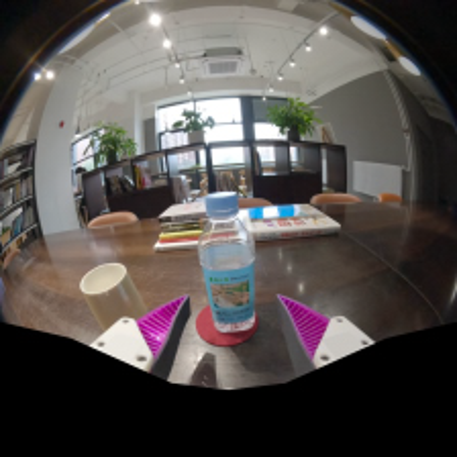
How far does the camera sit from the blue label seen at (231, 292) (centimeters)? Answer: 18.0
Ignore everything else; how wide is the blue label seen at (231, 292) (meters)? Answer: 0.050
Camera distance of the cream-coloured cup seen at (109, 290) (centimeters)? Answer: 16.9
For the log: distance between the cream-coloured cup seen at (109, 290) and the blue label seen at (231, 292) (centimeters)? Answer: 14.8
